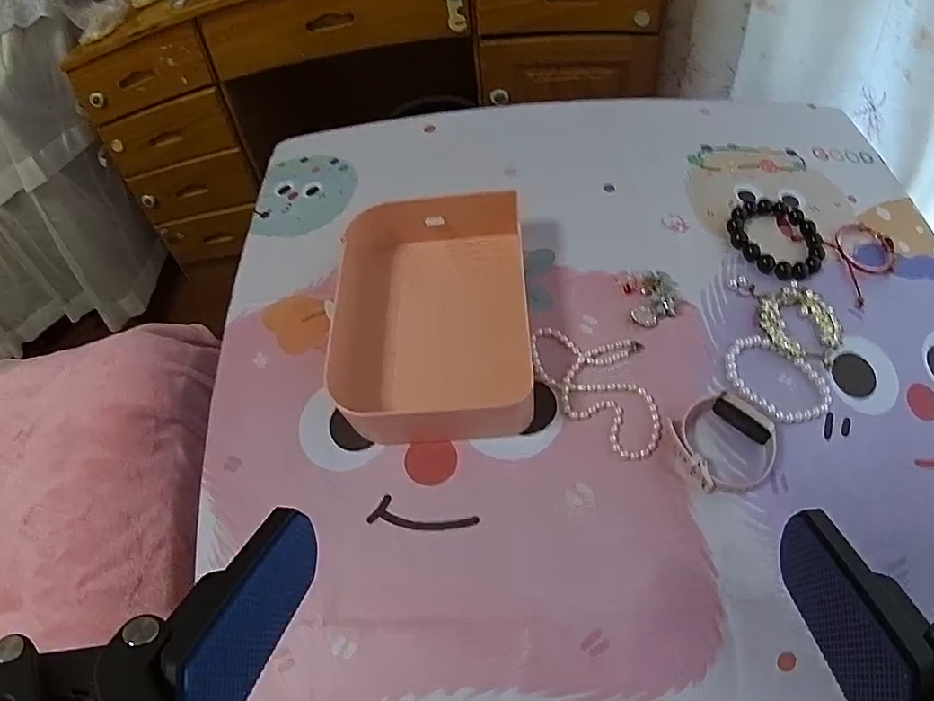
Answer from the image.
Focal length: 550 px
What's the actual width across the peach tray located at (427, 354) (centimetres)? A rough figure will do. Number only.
14
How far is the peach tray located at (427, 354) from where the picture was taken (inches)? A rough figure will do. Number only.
15
